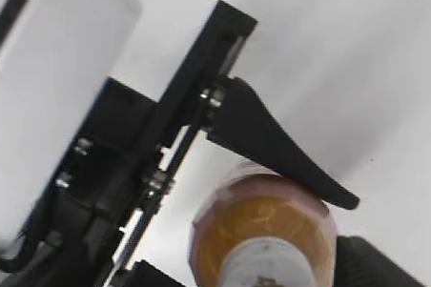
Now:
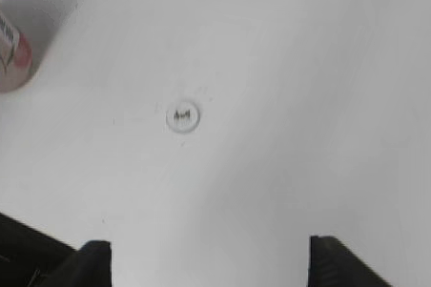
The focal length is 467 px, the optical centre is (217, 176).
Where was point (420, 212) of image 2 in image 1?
out of view
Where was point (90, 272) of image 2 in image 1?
on the gripper
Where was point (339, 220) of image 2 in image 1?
out of view
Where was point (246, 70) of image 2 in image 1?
out of view
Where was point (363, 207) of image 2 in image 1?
out of view
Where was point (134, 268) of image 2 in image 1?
out of view
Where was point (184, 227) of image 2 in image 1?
out of view
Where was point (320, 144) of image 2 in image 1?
out of view
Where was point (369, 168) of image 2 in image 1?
out of view
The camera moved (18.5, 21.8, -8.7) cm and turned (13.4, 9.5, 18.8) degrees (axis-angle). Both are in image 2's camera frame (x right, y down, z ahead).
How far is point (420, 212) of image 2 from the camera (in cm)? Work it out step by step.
Match in image 1: out of view, so can't triangulate
Depth ≈ 42.5 cm
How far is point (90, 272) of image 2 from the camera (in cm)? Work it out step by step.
Match in image 1: it moves with the camera, so can't triangulate
Depth ≈ 9.8 cm
